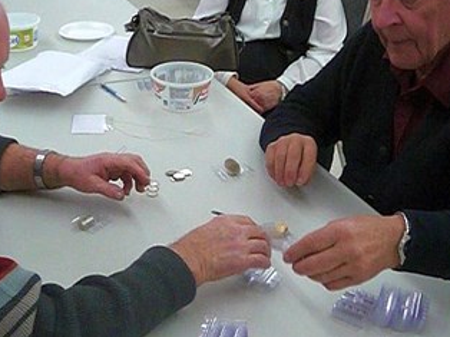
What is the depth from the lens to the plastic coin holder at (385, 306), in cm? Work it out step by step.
Opposite edges: (335, 301), (427, 315)
Real size across the line of sight ≈ 13.3 cm
Size in the image = √((427 − 335)² + (315 − 301)²) = 93 px
Focal length ≈ 720 px
Distance = focal length × real size / size in the image = 720 × 13.3 / 93 = 103.0 cm
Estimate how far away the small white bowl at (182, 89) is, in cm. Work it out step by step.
Opposite edges: (150, 77), (214, 77)
Real size across the line of sight ≈ 15.5 cm
Size in the image = 214 − 150 = 64 px
Distance = focal length × real size / size in the image = 720 × 15.5 / 64 = 174.4 cm
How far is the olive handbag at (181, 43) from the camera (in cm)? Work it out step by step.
Opposite edges: (128, 40), (238, 43)
Real size across the line of sight ≈ 29.1 cm
Size in the image = √((238 − 128)² + (43 − 40)²) = 110 px
Distance = focal length × real size / size in the image = 720 × 29.1 / 110 = 190.5 cm
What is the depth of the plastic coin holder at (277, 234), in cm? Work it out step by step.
Opposite edges: (269, 222), (284, 251)
Real size across the line of sight ≈ 5.6 cm
Size in the image = √((284 − 269)² + (251 − 222)²) = 33 px
Distance = focal length × real size / size in the image = 720 × 5.6 / 33 = 122.2 cm
